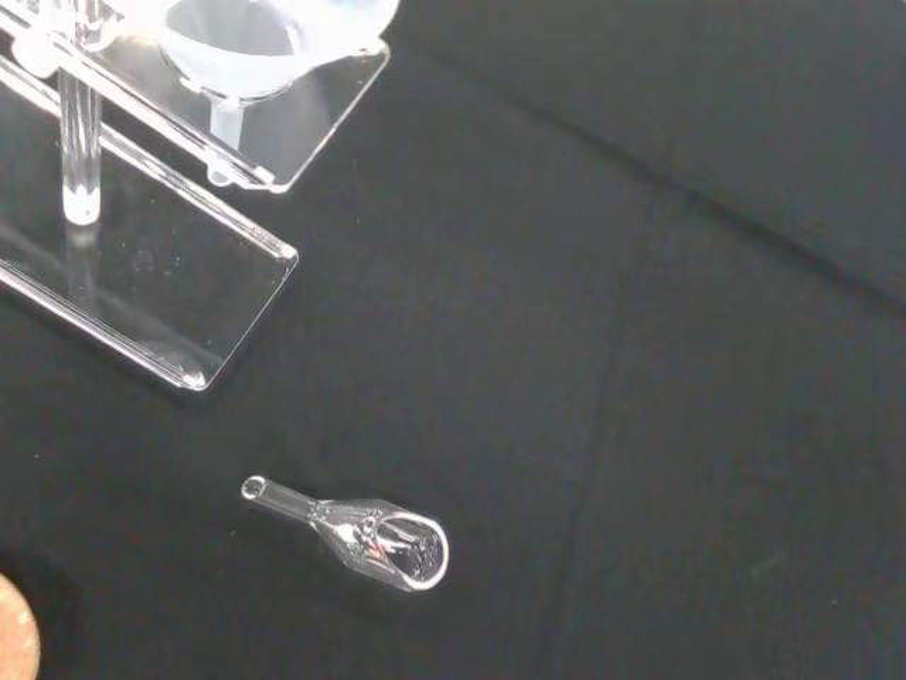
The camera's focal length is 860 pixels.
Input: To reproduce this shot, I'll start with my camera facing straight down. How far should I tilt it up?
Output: Approx. 30°
